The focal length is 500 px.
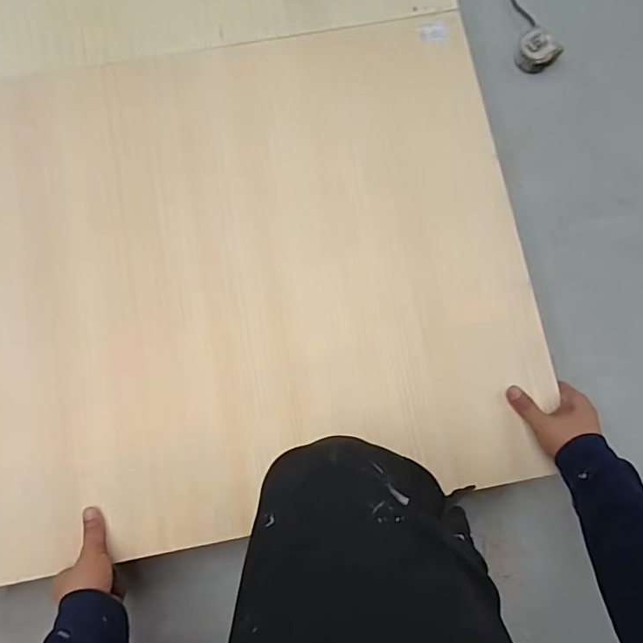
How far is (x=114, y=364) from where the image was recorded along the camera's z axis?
24.91 inches

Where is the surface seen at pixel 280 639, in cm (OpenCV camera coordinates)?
(-3.1, 23.6, 34.7)

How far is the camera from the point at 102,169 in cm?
70.0

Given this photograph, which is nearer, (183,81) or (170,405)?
(170,405)

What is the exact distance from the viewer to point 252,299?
2.173 feet

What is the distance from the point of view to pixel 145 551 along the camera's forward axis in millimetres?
585

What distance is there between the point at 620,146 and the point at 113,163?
2.429 ft

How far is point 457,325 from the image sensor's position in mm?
648

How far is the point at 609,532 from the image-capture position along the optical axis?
465 millimetres

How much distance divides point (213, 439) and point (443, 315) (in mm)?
336

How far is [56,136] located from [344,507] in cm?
63.9

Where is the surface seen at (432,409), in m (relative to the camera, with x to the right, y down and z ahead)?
(0.142, 0.114, 0.625)

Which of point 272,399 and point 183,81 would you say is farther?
point 183,81

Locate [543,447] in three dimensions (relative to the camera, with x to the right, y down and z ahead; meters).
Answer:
(0.272, 0.155, 0.587)

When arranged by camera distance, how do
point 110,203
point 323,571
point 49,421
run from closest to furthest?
point 323,571 < point 49,421 < point 110,203

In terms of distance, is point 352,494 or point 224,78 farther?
point 224,78

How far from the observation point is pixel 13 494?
0.609m

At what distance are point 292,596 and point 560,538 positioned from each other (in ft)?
1.511

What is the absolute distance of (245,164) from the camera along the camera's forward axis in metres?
0.704

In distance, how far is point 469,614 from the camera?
1.163ft

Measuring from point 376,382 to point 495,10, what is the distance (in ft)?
2.137

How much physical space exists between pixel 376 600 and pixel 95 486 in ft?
1.311

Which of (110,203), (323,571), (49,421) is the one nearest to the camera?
(323,571)
